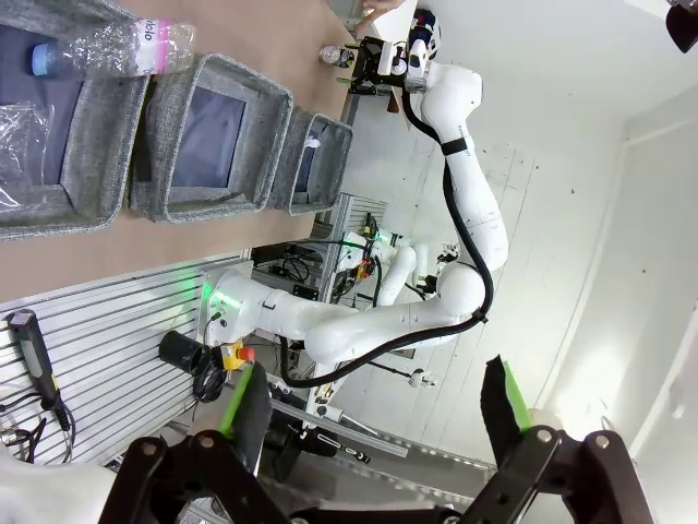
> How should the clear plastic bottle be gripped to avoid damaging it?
Gently, around its body
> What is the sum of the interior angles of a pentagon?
540 degrees
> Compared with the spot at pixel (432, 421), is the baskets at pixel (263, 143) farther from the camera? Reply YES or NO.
NO
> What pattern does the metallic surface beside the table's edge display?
Parallel lines or grooves
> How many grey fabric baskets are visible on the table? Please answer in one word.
Three
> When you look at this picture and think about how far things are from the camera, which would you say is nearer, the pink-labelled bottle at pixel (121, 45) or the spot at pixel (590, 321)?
the pink-labelled bottle at pixel (121, 45)
